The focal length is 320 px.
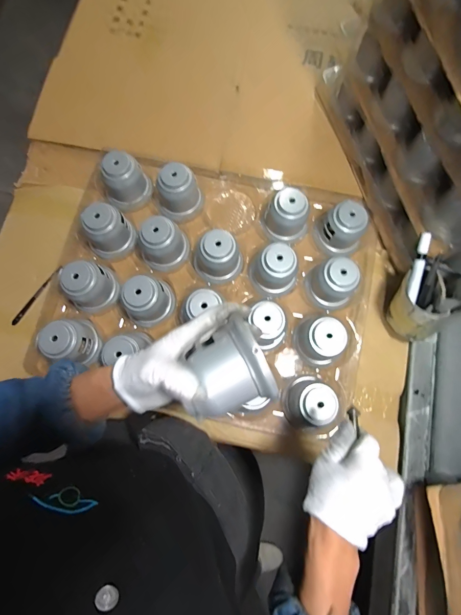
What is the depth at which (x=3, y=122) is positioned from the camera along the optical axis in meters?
1.656

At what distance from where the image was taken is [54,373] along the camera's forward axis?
32.4cm

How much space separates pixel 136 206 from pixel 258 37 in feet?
2.096

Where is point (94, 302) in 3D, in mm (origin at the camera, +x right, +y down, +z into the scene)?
(-241, -9, 563)

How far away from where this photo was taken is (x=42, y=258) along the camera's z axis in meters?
0.607

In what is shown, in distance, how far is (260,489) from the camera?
2.235 ft

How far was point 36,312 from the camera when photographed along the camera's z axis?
1.925ft

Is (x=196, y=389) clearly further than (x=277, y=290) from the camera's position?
No

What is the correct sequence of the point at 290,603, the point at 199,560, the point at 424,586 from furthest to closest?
1. the point at 424,586
2. the point at 290,603
3. the point at 199,560

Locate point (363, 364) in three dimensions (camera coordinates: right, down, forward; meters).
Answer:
(0.250, 0.106, 0.595)

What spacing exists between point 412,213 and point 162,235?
428 millimetres

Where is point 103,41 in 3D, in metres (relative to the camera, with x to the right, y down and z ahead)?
(-0.282, -0.590, 0.702)

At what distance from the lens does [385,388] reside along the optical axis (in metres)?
0.571

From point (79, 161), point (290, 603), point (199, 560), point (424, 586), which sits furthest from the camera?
point (79, 161)

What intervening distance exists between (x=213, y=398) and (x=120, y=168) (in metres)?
0.452

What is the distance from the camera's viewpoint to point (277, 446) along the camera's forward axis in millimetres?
553

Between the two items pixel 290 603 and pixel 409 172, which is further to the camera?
pixel 409 172

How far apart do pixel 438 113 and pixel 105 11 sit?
743 mm

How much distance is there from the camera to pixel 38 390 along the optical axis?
0.317m

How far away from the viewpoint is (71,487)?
0.752 feet

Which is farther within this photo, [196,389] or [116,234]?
[116,234]

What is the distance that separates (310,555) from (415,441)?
326 mm

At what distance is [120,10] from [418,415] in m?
1.046
